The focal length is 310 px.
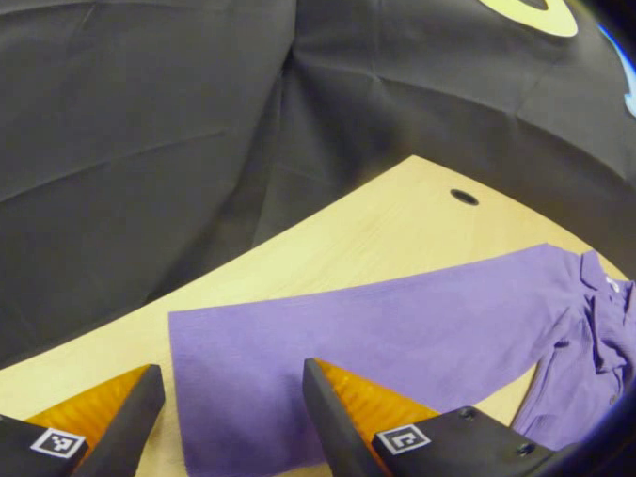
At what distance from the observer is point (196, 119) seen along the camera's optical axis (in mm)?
649

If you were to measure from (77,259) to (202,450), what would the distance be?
629 mm

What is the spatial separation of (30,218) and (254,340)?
0.551m

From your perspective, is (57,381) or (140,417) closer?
(140,417)

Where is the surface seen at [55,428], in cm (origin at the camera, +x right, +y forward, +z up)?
(-8.1, 5.2, -7.9)

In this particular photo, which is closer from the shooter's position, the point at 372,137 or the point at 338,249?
the point at 338,249

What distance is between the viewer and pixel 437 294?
0.287m

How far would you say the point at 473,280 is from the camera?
318 mm

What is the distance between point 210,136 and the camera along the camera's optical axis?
71.1 centimetres

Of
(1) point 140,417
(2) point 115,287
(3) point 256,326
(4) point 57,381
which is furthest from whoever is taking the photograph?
(2) point 115,287

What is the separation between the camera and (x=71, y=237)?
486 millimetres

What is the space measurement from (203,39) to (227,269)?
668 millimetres

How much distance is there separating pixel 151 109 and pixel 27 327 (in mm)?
678

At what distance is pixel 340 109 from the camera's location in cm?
80.3

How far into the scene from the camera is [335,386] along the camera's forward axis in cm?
12.6

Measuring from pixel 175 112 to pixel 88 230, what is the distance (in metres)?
0.376

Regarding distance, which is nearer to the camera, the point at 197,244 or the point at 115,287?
the point at 115,287

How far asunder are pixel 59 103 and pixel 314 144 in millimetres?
723

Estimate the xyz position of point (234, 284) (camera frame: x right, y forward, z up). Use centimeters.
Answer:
(-7.1, 25.0, -4.6)

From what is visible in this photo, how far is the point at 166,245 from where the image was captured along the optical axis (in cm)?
74.7

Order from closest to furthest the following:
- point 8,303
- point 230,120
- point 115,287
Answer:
point 8,303
point 115,287
point 230,120

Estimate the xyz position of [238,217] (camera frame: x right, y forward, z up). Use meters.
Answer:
(-0.258, 0.954, 0.077)

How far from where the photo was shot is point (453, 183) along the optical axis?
1.999 ft
